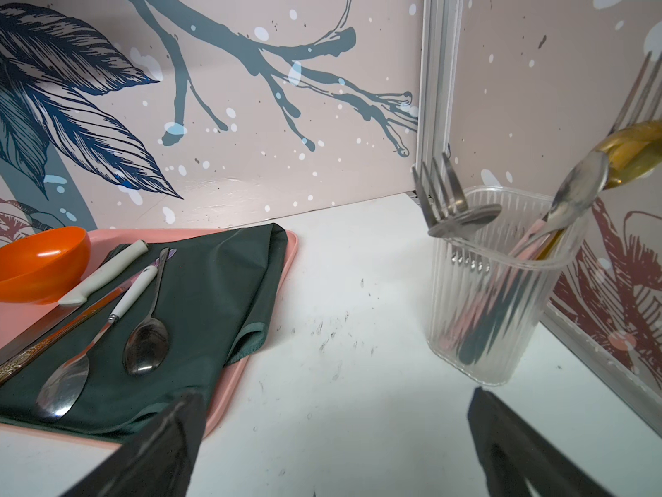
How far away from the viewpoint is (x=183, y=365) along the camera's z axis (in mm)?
238

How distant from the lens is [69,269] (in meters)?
0.332

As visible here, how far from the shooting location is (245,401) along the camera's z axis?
0.729 ft

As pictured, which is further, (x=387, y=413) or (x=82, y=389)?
(x=82, y=389)

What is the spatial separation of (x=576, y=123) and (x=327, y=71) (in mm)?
335

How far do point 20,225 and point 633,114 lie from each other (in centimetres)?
76.9

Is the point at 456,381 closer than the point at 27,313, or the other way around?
the point at 456,381

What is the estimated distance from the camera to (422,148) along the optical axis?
49.1 centimetres

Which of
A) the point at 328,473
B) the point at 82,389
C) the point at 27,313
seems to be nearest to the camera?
the point at 328,473

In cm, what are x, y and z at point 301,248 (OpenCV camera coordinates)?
(-4.1, -0.1, 39.1)

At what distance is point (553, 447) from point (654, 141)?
0.185m

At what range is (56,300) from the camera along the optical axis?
0.341 metres

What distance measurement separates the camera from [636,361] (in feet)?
0.808

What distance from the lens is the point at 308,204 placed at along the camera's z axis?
52.4cm

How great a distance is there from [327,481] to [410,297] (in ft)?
0.564

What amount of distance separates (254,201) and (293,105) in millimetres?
166

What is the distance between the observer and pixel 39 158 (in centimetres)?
41.4

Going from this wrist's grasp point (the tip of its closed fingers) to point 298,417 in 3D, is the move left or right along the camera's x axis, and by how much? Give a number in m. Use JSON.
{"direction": "left", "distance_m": 0.026}

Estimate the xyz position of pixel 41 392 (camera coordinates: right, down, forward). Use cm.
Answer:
(-24.3, 11.3, 23.7)

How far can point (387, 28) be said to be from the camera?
0.428 metres

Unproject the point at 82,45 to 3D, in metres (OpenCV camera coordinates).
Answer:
(-0.330, -0.251, 0.369)

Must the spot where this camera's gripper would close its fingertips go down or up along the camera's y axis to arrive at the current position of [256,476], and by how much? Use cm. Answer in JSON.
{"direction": "down", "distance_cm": 8.7}

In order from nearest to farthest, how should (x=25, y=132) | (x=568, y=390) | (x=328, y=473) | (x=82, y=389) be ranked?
1. (x=328, y=473)
2. (x=568, y=390)
3. (x=82, y=389)
4. (x=25, y=132)

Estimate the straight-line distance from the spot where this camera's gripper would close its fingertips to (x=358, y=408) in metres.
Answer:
0.131

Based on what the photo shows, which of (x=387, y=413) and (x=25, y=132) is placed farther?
(x=25, y=132)

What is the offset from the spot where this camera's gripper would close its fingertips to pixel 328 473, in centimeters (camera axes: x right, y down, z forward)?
(-0.3, 8.4, 8.4)

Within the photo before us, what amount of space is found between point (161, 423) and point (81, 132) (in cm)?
50.6
